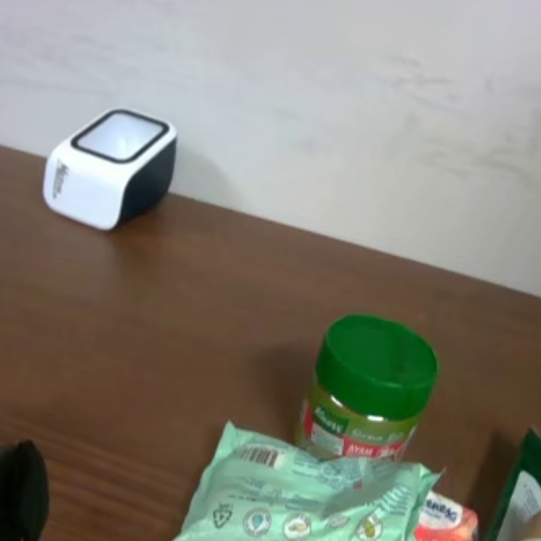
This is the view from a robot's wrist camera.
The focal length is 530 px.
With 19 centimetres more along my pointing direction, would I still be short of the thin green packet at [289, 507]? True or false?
false

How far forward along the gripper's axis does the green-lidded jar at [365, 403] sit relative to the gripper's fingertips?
Still 15.3 centimetres.

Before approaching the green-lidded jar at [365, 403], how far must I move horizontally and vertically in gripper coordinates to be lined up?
It's 3.6 centimetres right and 9.9 centimetres down.

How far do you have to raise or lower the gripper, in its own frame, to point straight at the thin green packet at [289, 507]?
It's 12.6 centimetres down in the gripper's frame.

